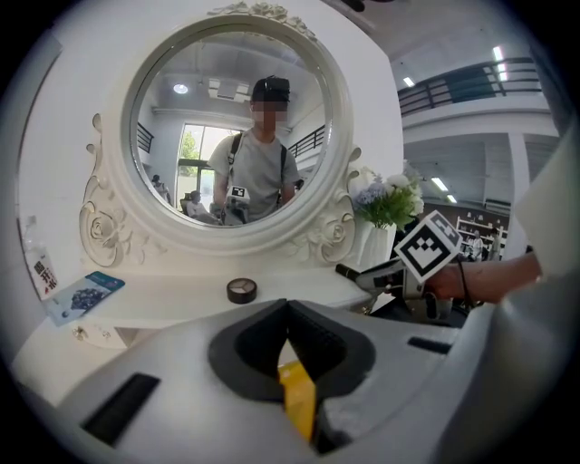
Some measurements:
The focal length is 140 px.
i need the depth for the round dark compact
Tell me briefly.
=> The round dark compact sits about 0.196 metres away.
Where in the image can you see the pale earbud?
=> I don't see a pale earbud.
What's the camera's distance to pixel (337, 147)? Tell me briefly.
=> I'd say 0.278 metres.
